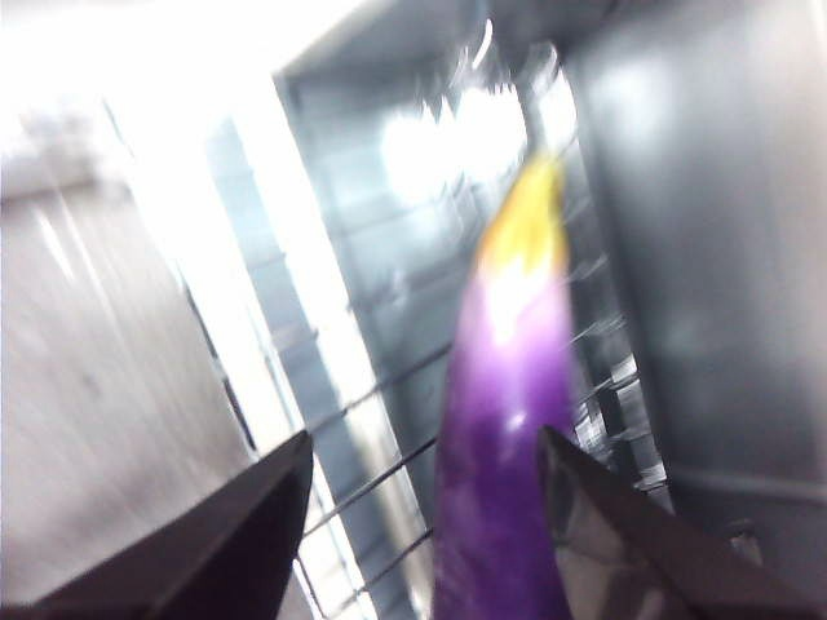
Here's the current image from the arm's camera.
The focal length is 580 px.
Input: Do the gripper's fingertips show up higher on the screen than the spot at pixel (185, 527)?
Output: Yes
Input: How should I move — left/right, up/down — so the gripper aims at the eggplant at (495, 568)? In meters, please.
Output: Right 0.017 m, down 0.042 m
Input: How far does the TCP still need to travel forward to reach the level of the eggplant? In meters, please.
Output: 0.009 m
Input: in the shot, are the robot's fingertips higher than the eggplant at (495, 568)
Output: Yes
